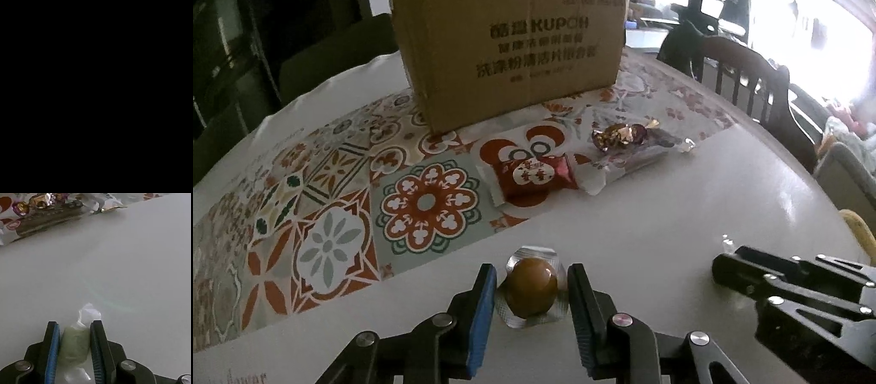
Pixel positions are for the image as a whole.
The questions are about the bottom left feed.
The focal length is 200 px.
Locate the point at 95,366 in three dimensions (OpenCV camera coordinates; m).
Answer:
(0.001, 0.037, 0.090)

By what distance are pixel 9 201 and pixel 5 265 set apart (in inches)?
3.81

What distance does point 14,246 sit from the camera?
0.170 m

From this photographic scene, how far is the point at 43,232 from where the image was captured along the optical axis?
0.175 m

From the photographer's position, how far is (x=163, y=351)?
12.1cm

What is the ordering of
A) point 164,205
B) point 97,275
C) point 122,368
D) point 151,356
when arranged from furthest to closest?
point 164,205, point 97,275, point 151,356, point 122,368

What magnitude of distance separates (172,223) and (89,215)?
8.0 cm

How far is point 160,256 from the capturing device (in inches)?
6.18

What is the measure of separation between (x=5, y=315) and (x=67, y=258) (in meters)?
0.066

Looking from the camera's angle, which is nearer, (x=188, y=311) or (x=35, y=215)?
(x=188, y=311)

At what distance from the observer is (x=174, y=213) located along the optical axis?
0.590 ft

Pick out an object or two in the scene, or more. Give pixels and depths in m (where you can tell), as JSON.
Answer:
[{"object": "long clear-wrapped bar", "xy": [50, 219]}, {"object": "pale green wrapped candy", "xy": [75, 343], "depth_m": 0.111}, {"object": "round white table", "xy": [186, 276], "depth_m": 0.146}]

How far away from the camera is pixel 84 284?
0.148 meters

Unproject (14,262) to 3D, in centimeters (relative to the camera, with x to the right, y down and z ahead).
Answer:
(-6.9, -2.1, 16.1)

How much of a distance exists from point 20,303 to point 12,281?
0.022 metres

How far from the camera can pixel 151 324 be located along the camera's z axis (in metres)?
0.131

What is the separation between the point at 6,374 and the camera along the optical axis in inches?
2.62

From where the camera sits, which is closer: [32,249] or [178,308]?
[178,308]
